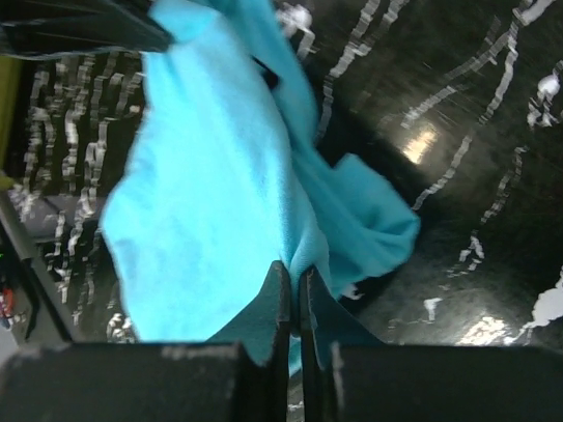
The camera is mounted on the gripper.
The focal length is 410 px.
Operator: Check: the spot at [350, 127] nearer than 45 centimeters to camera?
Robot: yep
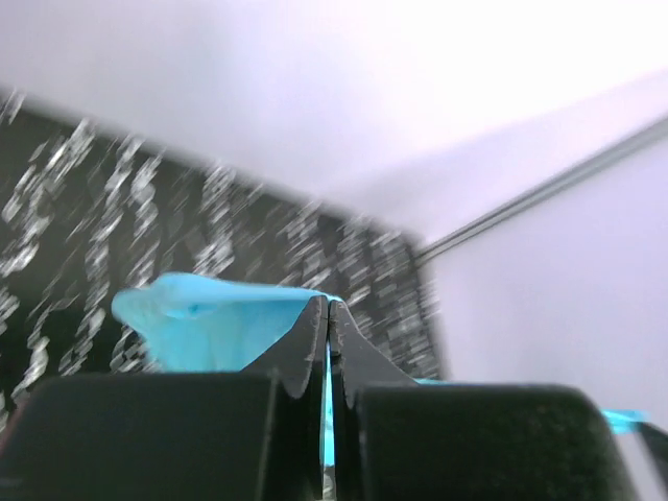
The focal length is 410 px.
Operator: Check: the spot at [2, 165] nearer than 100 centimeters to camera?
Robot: yep
